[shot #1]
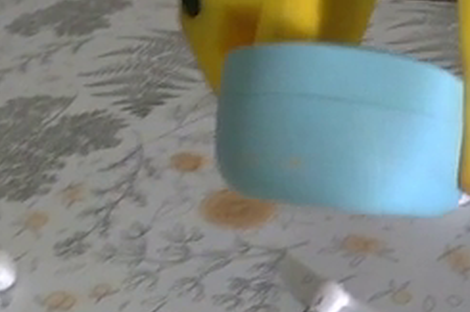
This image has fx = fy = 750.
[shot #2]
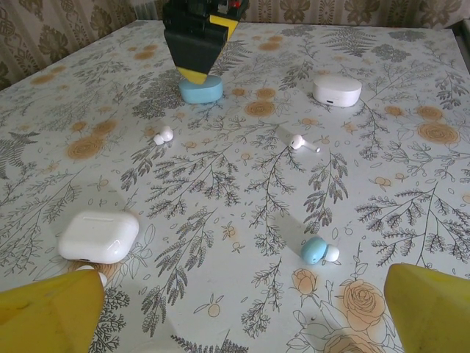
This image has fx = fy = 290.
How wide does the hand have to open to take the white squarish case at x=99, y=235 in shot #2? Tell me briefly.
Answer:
About 2.3 in.
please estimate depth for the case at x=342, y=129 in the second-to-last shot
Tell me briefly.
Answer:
Maybe 4.5 in.
